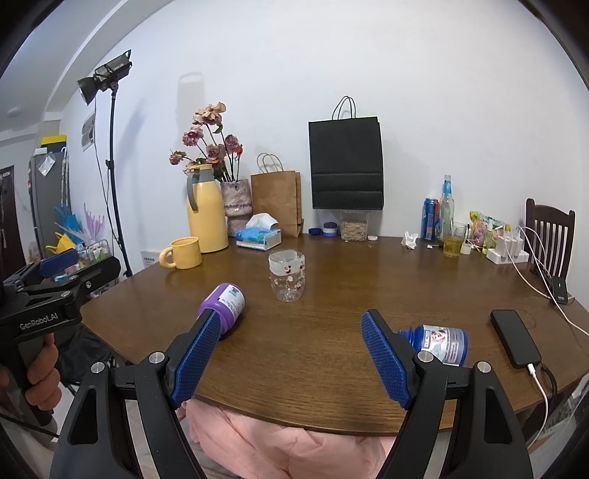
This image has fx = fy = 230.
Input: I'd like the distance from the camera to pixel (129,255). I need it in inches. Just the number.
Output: 56.7
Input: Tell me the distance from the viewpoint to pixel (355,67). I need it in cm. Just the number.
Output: 65.8
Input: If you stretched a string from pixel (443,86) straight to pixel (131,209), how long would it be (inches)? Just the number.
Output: 74.7
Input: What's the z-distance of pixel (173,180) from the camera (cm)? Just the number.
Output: 109.2
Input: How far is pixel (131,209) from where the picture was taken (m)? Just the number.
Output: 1.280
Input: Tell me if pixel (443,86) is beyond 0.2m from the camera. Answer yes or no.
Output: Yes.
